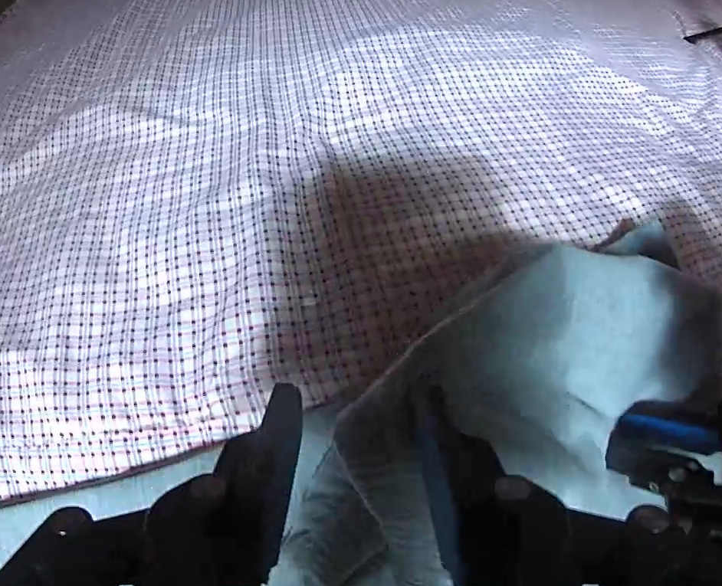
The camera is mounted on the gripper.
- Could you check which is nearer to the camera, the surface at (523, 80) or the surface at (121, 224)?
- the surface at (121, 224)
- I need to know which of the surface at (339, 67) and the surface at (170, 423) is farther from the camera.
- the surface at (339, 67)
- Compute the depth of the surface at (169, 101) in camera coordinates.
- 0.309 m
